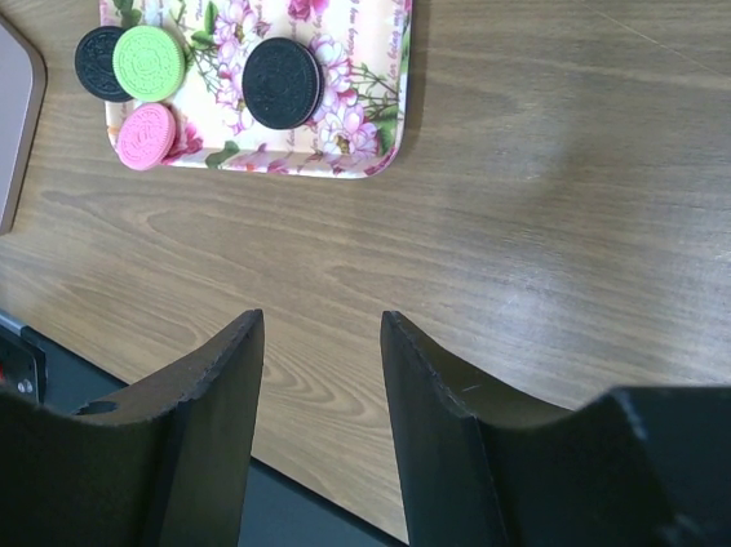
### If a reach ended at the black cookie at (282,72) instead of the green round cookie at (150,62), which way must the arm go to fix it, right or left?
left

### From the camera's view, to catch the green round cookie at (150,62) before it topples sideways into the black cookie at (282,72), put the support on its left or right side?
right

